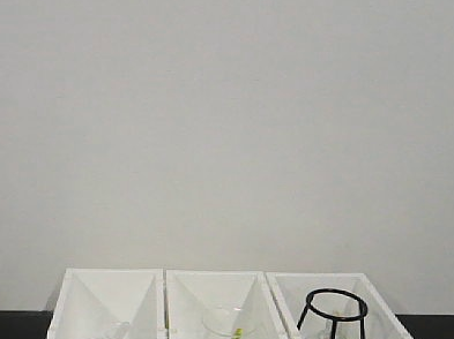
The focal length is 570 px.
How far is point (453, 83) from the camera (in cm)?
83.9
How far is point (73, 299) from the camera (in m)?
0.915
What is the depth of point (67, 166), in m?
0.894
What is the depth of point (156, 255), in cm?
95.8
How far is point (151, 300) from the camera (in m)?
0.914
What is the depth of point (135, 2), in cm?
79.8
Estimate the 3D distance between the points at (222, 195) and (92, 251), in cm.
23.5
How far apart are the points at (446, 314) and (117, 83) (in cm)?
68.7
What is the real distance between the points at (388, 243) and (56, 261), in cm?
55.8
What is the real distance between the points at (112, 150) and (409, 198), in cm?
48.4
